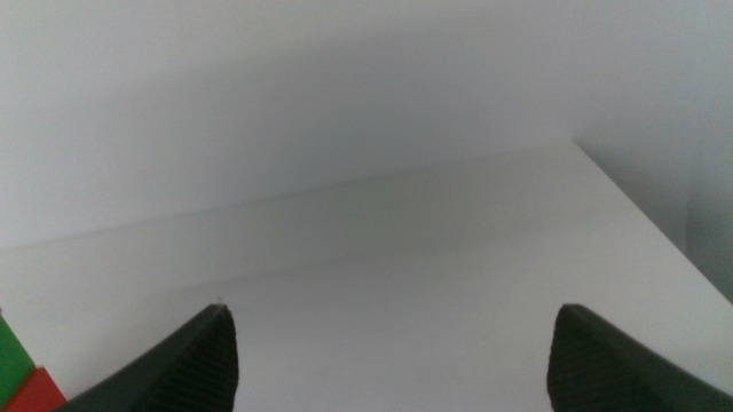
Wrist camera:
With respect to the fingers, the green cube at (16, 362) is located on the left.
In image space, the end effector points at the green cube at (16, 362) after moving down.
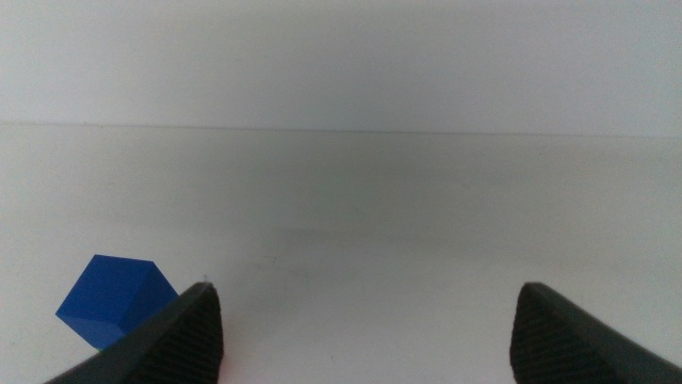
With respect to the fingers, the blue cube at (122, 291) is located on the left.
